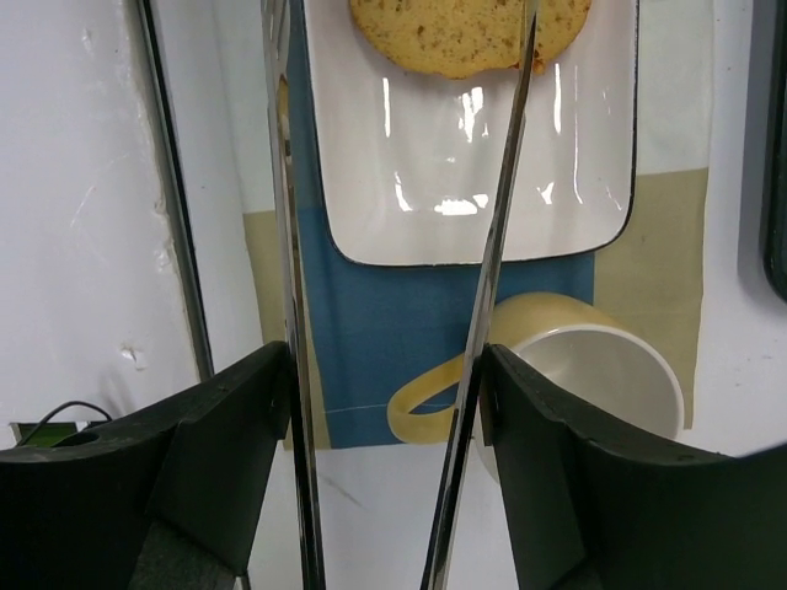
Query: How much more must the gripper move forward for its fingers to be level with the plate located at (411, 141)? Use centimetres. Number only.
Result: 13.5
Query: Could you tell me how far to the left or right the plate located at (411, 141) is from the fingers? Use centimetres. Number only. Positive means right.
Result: +0.8
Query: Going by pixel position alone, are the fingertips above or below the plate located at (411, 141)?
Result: below
